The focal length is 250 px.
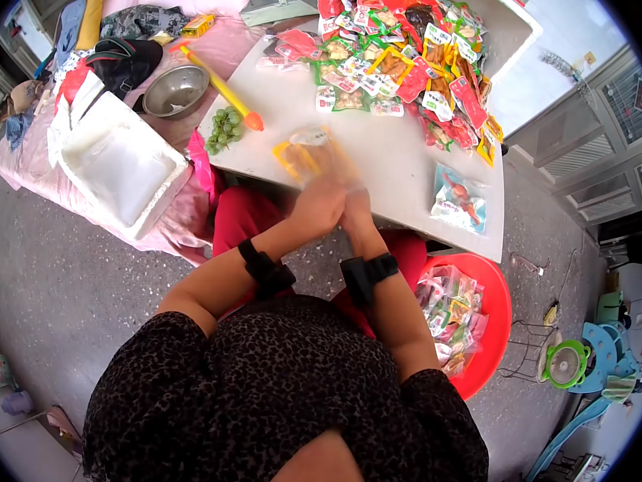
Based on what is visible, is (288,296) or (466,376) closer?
(288,296)

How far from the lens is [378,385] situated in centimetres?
20.8

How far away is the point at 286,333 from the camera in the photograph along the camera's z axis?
0.25m

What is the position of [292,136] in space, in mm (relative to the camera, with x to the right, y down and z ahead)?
(-54, -208, 458)

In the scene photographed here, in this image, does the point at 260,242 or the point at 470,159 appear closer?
the point at 260,242

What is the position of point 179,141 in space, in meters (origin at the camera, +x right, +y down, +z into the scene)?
(-0.347, -0.248, 0.496)

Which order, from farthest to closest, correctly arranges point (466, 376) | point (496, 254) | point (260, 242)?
point (466, 376), point (496, 254), point (260, 242)

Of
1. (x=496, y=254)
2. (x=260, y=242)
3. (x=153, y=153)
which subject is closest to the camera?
(x=260, y=242)

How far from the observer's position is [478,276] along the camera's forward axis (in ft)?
3.18

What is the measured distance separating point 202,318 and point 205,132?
0.39 meters

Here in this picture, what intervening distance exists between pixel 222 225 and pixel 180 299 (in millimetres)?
229

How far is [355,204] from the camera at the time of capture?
1.313 ft

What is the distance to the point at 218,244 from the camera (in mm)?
479

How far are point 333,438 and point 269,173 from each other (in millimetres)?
440

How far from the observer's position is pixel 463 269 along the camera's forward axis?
94.4cm

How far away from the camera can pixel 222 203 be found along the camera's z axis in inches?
19.04

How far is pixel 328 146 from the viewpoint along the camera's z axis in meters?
0.45

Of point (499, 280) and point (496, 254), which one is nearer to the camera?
point (496, 254)

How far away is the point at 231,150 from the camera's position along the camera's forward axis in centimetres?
46.4

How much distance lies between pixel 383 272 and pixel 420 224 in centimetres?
19.1

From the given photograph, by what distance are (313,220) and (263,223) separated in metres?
0.23

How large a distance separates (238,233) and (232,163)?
14.5 centimetres

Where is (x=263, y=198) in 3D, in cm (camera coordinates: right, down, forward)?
(-13.8, -10.3, 58.1)
